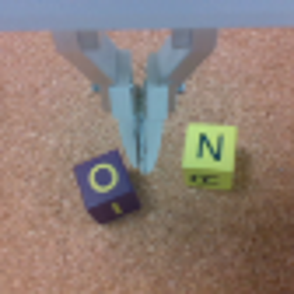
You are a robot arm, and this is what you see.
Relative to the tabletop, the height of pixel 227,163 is 34 mm.
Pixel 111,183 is 34 mm above the tabletop.
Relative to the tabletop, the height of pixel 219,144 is 34 mm.
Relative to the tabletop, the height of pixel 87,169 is 34 mm.
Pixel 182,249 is 0 mm above the tabletop.
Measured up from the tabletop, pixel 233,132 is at 34 mm.
